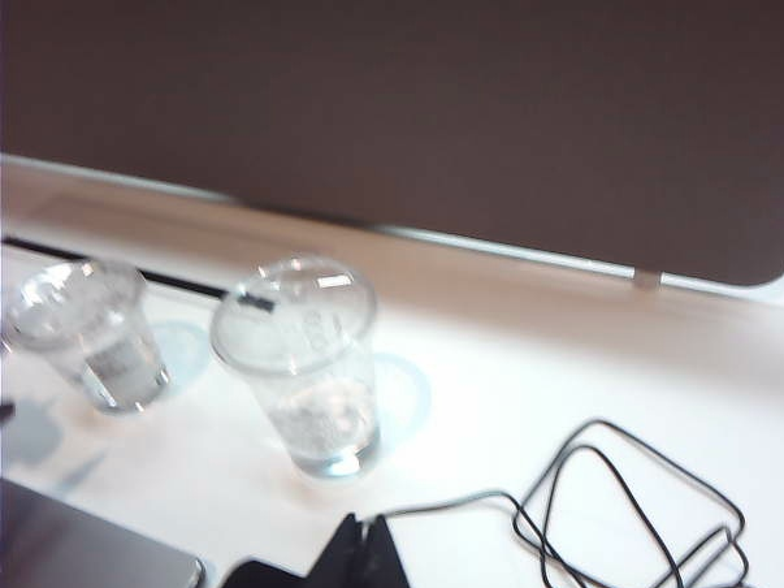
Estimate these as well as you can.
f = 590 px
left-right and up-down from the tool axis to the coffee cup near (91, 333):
22.6 cm to the left, 14.7 cm down.
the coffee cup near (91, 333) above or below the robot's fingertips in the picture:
Above.
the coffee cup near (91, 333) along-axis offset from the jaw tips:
27.5 cm.
